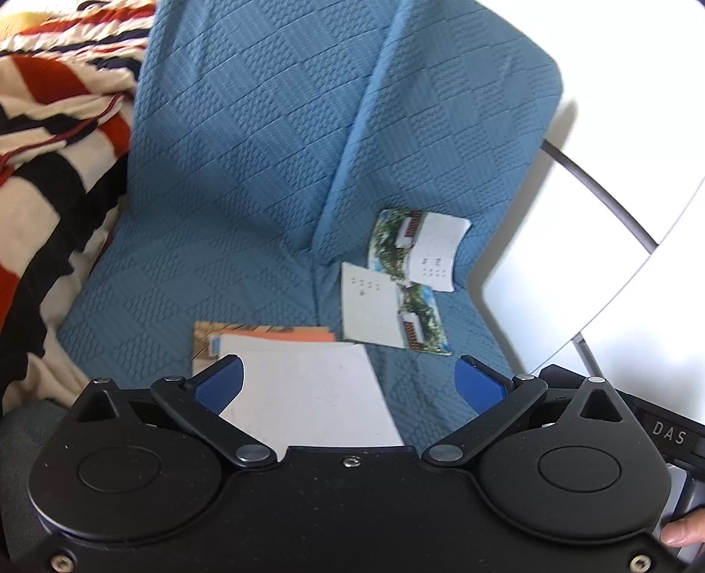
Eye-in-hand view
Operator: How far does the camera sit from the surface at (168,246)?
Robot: 0.493 m.
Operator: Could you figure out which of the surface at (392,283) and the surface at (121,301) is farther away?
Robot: That's the surface at (392,283).
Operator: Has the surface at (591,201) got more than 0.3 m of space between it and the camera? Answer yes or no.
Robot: Yes.
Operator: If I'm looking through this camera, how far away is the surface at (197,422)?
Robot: The camera is 0.071 m from the surface at (197,422).
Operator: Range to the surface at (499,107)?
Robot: Looks like 0.477 m.
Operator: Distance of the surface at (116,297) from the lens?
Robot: Estimated at 0.389 m.
